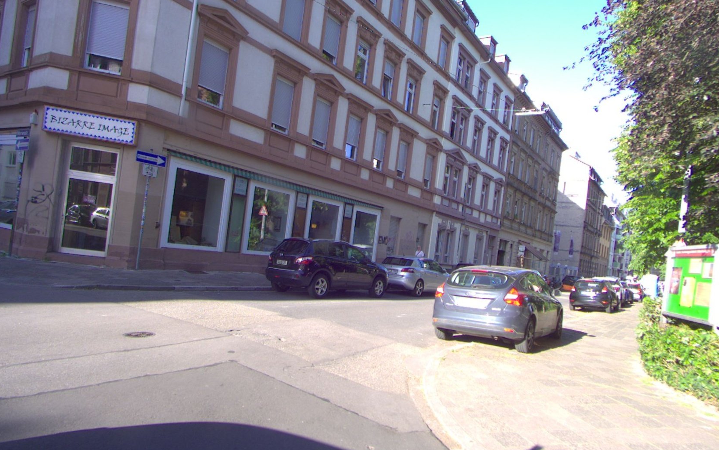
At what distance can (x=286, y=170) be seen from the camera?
1612 cm

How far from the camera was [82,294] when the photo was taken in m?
8.25

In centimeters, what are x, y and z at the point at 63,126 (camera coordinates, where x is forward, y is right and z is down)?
(1150, -765, -245)

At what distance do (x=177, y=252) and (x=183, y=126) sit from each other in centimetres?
356

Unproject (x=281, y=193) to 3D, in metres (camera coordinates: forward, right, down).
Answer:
(16.97, -3.06, -1.16)

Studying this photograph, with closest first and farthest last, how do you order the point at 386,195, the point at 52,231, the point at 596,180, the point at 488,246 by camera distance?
the point at 52,231
the point at 386,195
the point at 488,246
the point at 596,180

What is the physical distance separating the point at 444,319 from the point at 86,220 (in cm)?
1257

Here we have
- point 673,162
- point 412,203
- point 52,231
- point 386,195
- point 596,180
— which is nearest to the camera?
point 673,162

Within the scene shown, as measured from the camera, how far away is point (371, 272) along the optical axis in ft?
44.0

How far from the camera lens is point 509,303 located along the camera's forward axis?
23.1 ft

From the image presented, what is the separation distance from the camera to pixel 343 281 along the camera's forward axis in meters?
12.2

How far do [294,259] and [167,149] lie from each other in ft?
16.0

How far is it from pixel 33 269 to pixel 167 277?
9.33 ft

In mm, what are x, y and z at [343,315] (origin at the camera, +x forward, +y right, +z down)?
(9156, -327, 1877)

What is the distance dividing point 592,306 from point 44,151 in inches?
820

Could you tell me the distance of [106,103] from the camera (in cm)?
1180

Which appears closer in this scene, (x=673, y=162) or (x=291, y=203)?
(x=673, y=162)

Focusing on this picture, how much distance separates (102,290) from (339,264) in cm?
565

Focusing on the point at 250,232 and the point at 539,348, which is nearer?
the point at 539,348

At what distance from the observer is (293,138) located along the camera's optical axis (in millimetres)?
16132

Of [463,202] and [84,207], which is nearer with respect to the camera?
[84,207]

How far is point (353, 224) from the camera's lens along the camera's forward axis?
1947 cm

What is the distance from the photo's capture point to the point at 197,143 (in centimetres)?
1328
